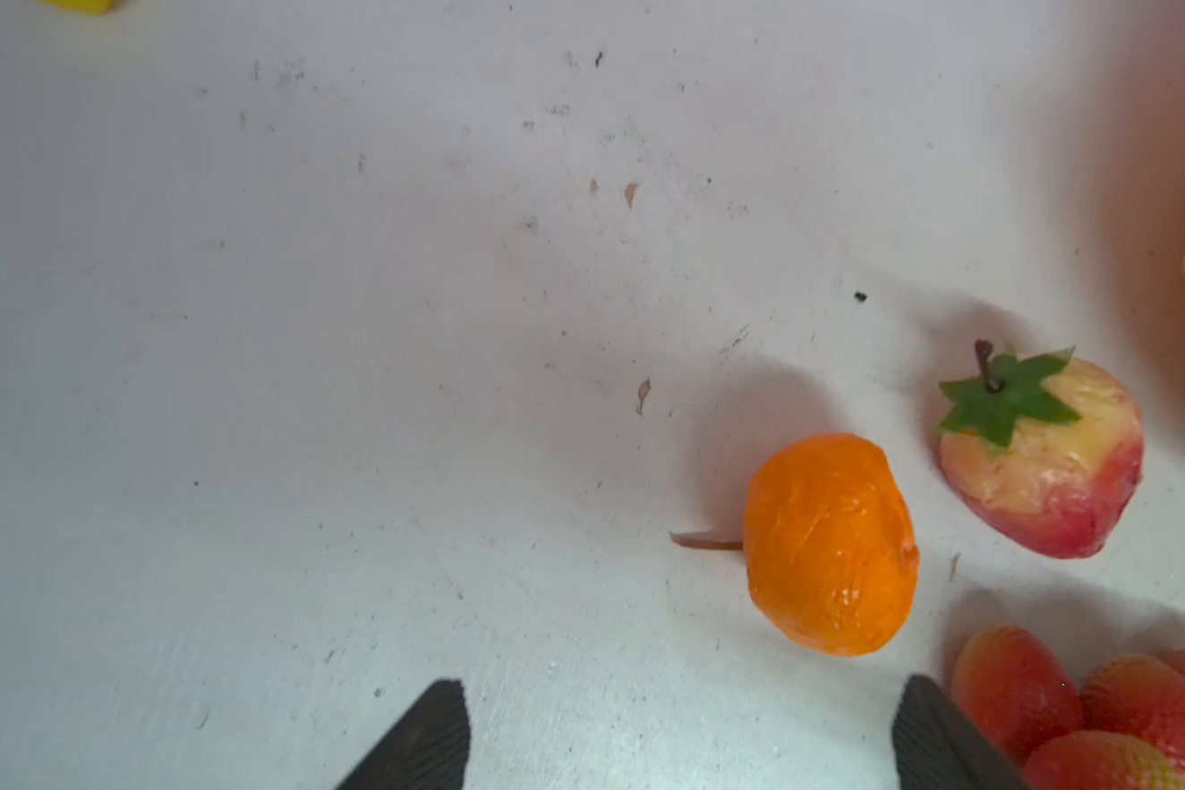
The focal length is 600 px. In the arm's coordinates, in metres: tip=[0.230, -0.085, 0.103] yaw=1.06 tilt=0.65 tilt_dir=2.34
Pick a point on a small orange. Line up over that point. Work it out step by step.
Small orange: pixel (830, 541)
Going straight down, the gripper lands at: (599, 604)
Gap right in the picture ≈ 0.051 m
Gap up in the picture ≈ 0.021 m
Picture right, in the arm's axes = (cos(yaw), sin(yaw)) = (cos(1.06), sin(1.06)) = (0.489, 0.872)
Picture up, in the arm's axes = (-sin(yaw), cos(yaw)) = (-0.872, 0.489)
Move = gap right × picture right + gap up × picture up = 0.051 × (0.489, 0.872) + 0.021 × (-0.872, 0.489) = (0.007, 0.055) m
New position = tip + move = (0.230, -0.085) + (0.007, 0.055) = (0.237, -0.030) m
Length of the move = √(0.007² + 0.055²) = 0.055 m
Lined up before the move (within 0.02 m)? 0.055 ≥ 0.02, so no
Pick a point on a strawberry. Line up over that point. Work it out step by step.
Strawberry: pixel (1110, 784)
Going straight down, the gripper lands at: (599, 604)
Gap right in the picture ≈ 0.118 m
Gap up in the picture ≈ -0.034 m
Picture right, in the arm's axes = (cos(yaw), sin(yaw)) = (cos(1.06), sin(1.06)) = (0.489, 0.872)
Picture up, in the arm's axes = (-sin(yaw), cos(yaw)) = (-0.872, 0.489)
Move = gap right × picture right + gap up × picture up = 0.118 × (0.489, 0.872) + (-0.034) × (-0.872, 0.489) = (0.087, 0.086) m
New position = tip + move = (0.230, -0.085) + (0.087, 0.086) = (0.317, 0.001) m
Length of the move = √(0.087² + 0.086²) = 0.122 m
Lined up before the move (within 0.02 m)? 0.122 ≥ 0.02, so no
